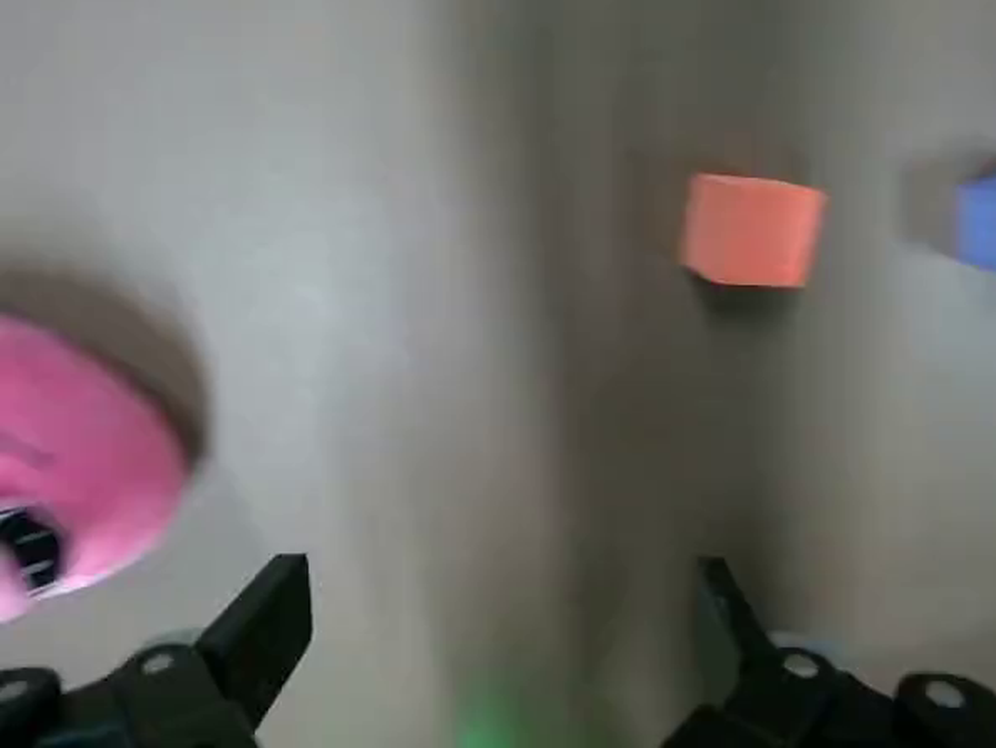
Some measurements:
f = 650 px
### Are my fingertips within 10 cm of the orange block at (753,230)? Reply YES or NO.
NO

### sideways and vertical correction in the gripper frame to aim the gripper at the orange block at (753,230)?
13.9 cm to the right, 9.6 cm up

